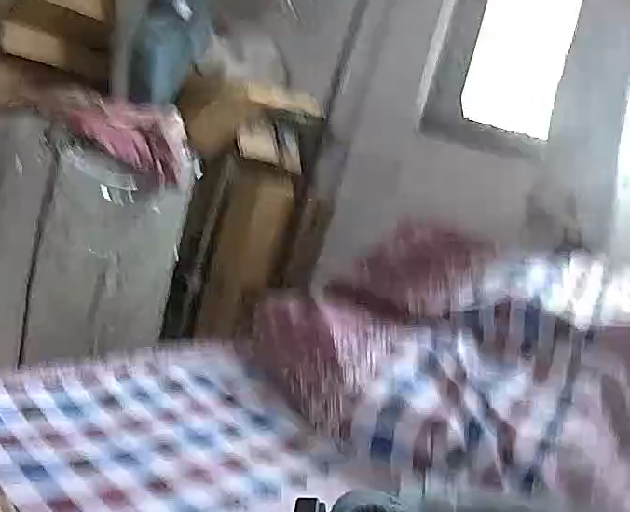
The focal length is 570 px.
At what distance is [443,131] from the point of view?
145.3 cm

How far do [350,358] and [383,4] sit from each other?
1.194 meters

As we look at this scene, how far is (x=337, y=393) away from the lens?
0.641 m

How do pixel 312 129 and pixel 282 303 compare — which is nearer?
pixel 282 303

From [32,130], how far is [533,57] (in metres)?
1.190

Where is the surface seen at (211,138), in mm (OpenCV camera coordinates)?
(-228, -265, 1247)

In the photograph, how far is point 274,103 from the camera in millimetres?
1304

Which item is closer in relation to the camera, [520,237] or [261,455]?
[261,455]

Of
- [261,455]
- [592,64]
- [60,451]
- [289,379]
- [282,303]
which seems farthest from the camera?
[592,64]

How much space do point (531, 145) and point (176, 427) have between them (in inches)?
44.02

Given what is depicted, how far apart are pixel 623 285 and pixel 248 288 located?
82.5cm

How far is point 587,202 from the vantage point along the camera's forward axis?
3.563ft

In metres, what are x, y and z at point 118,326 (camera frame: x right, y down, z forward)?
(-0.407, 0.137, 1.139)

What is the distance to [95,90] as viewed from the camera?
4.312ft

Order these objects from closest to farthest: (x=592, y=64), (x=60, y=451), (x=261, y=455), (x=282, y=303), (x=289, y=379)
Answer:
(x=60, y=451), (x=261, y=455), (x=289, y=379), (x=282, y=303), (x=592, y=64)

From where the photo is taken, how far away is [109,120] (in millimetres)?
1014

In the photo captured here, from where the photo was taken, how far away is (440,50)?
146.4 centimetres

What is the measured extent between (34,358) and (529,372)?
872 mm

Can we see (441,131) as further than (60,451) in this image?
Yes

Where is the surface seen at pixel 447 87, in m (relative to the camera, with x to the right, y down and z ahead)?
(0.345, -0.459, 1.462)

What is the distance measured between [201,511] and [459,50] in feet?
4.496

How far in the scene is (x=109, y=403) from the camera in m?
0.553

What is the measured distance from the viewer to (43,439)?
431mm
